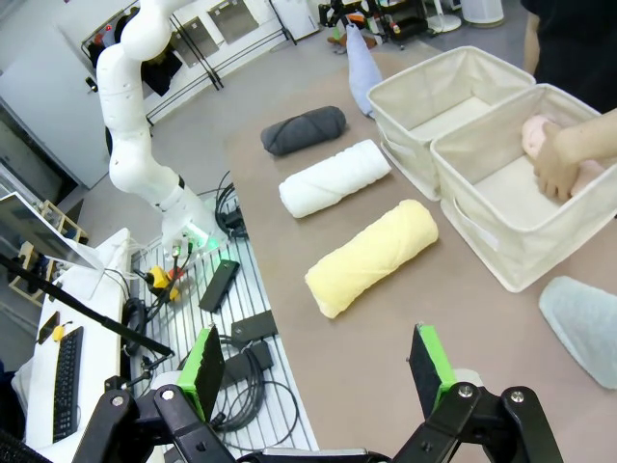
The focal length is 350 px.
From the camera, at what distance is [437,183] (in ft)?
1.876

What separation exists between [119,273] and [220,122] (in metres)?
2.536

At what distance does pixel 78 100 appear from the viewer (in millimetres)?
3264

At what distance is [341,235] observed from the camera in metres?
0.650

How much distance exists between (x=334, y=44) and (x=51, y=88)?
3.286m

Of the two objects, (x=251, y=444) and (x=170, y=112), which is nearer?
(x=251, y=444)

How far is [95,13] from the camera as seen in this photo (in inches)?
106.26

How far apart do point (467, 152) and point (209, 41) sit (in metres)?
4.045

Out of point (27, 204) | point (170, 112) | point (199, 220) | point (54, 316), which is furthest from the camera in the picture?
point (170, 112)

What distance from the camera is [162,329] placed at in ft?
3.017

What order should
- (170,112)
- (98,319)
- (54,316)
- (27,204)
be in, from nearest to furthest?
(98,319), (27,204), (54,316), (170,112)

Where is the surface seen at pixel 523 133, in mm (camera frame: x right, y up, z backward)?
(389, 194, -534)

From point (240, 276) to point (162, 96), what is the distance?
392.0 cm

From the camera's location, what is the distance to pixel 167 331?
0.907 m

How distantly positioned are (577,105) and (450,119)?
0.310 meters

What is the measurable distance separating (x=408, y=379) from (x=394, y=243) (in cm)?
20.1

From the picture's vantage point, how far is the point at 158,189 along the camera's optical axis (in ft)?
2.792

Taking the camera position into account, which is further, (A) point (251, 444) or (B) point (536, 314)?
(A) point (251, 444)

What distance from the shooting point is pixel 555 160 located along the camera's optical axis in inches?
16.98

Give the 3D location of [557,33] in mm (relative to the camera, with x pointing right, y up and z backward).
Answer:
(478, 397, -461)

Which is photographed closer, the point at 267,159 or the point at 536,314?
the point at 536,314

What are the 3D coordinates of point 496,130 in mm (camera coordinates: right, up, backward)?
(315, 184, -512)

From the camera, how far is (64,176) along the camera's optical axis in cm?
406.8
